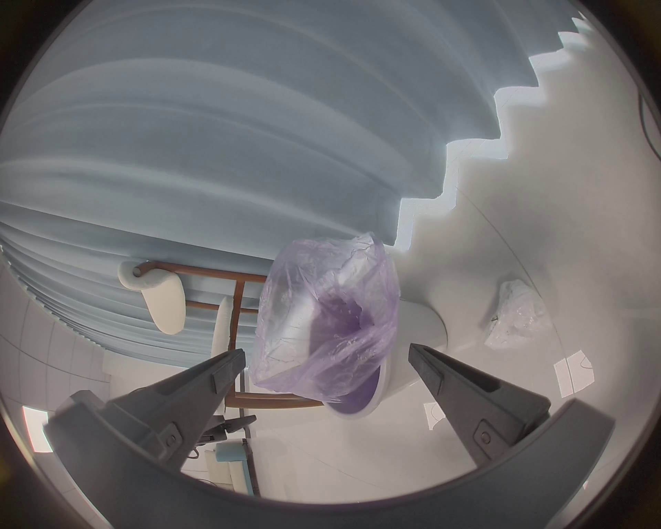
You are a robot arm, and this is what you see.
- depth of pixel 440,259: 38.8 cm
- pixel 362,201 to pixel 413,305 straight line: 26.6 cm
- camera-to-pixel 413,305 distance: 36.1 cm
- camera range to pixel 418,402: 34.5 cm
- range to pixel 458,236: 35.5 cm
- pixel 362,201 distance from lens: 41.4 cm
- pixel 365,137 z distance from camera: 27.2 cm
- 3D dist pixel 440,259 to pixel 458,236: 6.9 cm
